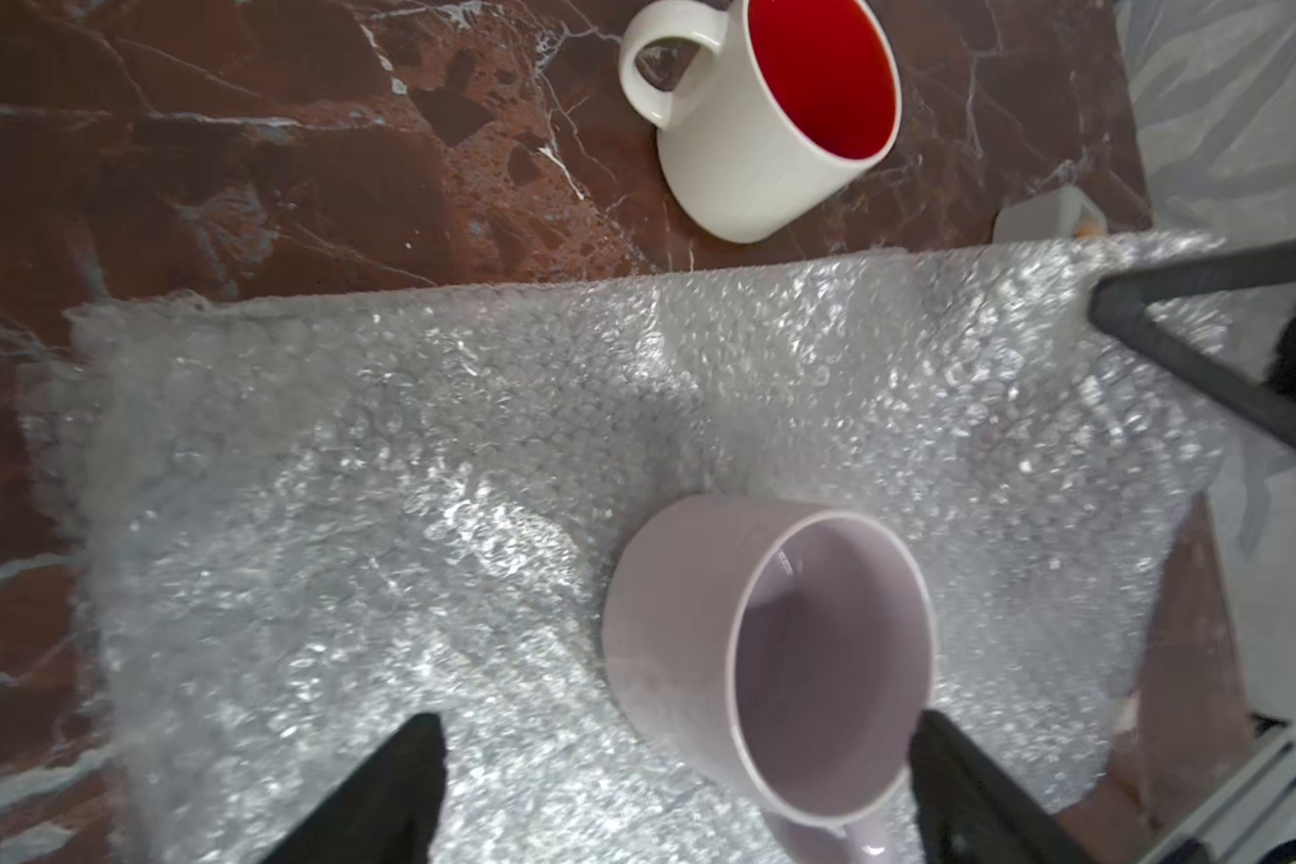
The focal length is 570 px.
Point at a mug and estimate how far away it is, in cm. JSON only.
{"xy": [776, 118], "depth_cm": 21.4}
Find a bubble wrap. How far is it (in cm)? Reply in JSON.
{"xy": [355, 487], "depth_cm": 20.1}
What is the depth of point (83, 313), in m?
0.173
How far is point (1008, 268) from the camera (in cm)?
19.6
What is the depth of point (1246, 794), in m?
0.482
